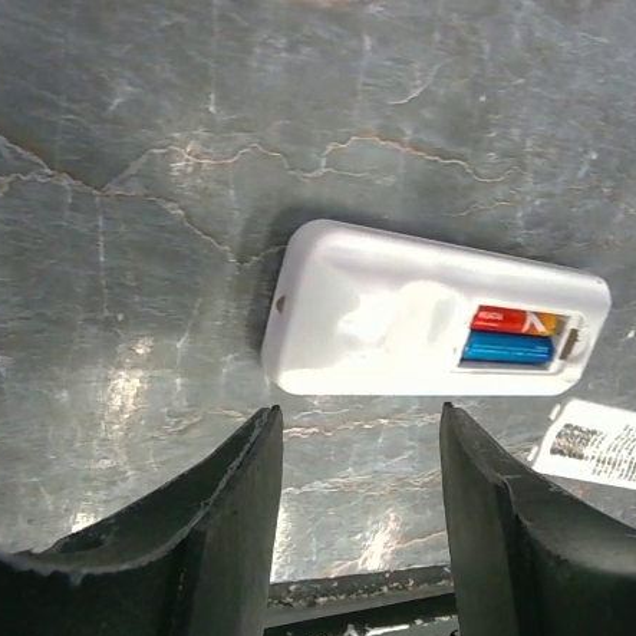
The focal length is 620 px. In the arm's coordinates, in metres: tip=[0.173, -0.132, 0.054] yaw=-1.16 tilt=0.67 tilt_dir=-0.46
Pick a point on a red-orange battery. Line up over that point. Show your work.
Red-orange battery: at (497, 319)
Where the gripper would land: (308, 377)
Gap right in the image ~ 0.066 m
Gap up in the image ~ 0.003 m
Image right, in the arm's axes = (cos(yaw), sin(yaw)) = (cos(-1.16), sin(-1.16)) = (0.399, -0.917)
Image up, in the arm's axes = (-sin(yaw), cos(yaw)) = (0.917, 0.399)
Move = gap right * image right + gap up * image up = 0.066 * (0.399, -0.917) + 0.003 * (0.917, 0.399) = (0.029, -0.059) m
Goal = tip + move = (0.173, -0.132) + (0.029, -0.059) = (0.202, -0.191) m
Distance to move = sqrt(0.029**2 + (-0.059)**2) = 0.066 m
Already lined up (within 0.02 m)? 0.066 >= 0.02, so no
